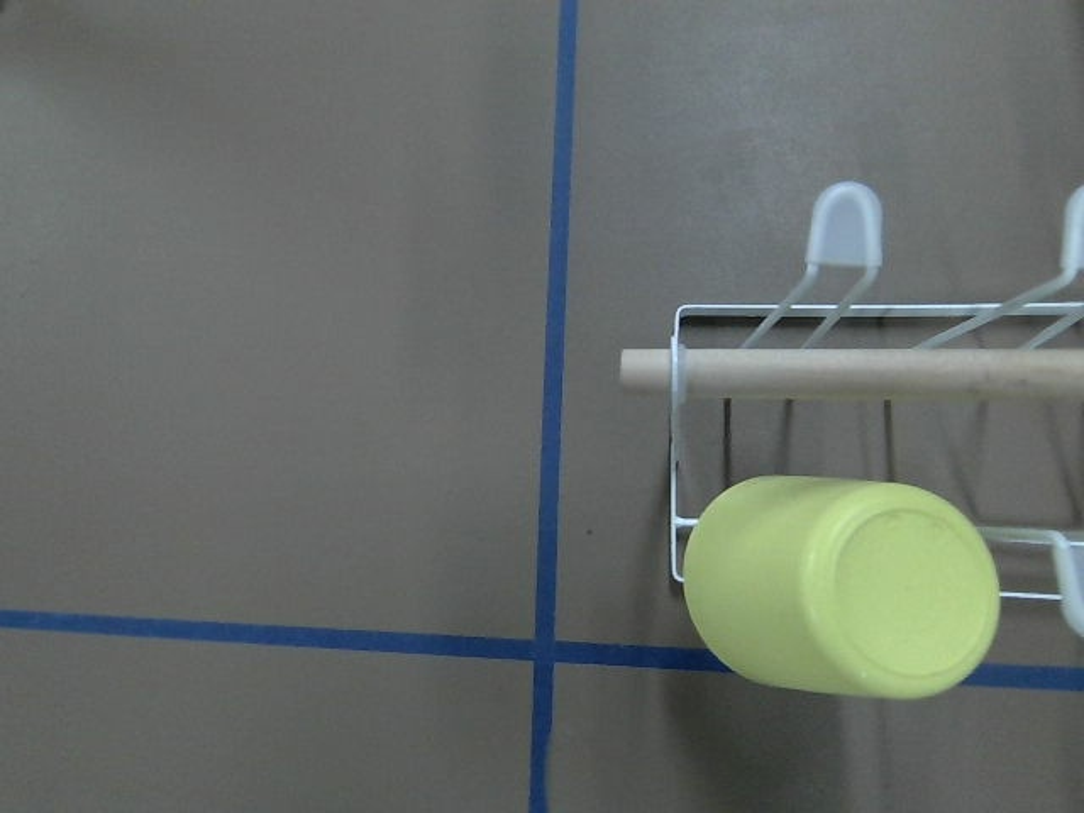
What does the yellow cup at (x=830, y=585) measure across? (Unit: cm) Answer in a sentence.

The span of the yellow cup at (x=830, y=585) from edge to edge is 5.8 centimeters.

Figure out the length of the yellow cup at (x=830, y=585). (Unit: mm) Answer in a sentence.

The estimate for the length of the yellow cup at (x=830, y=585) is 90 millimeters.

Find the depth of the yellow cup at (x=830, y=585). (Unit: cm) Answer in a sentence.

From where the picture was taken, the yellow cup at (x=830, y=585) is about 20.9 centimeters away.

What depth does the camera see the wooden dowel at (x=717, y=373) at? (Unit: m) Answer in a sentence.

The camera sees the wooden dowel at (x=717, y=373) at a depth of 0.210 meters.

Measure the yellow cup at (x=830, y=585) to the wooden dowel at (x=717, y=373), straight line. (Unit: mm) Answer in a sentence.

Measured point to point, the yellow cup at (x=830, y=585) and the wooden dowel at (x=717, y=373) are 64 millimeters apart.

